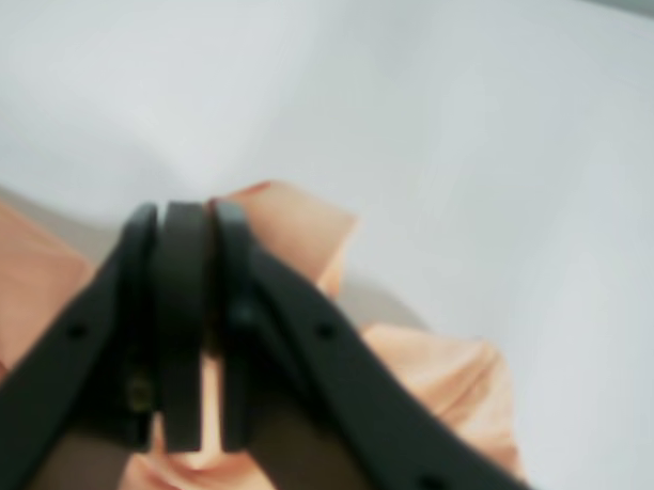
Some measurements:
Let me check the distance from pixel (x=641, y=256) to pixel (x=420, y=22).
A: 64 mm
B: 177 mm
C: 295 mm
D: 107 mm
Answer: B
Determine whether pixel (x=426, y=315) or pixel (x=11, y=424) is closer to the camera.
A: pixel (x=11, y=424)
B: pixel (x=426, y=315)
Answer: A
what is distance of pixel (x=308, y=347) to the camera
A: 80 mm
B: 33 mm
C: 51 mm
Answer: A
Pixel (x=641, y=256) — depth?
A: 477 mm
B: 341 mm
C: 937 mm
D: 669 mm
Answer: B
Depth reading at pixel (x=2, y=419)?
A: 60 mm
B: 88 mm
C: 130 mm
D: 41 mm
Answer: A
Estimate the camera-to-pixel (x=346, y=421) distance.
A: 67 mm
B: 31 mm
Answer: A
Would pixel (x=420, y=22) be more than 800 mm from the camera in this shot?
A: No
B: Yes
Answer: A
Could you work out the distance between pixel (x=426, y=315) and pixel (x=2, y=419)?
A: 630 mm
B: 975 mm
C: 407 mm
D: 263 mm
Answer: D
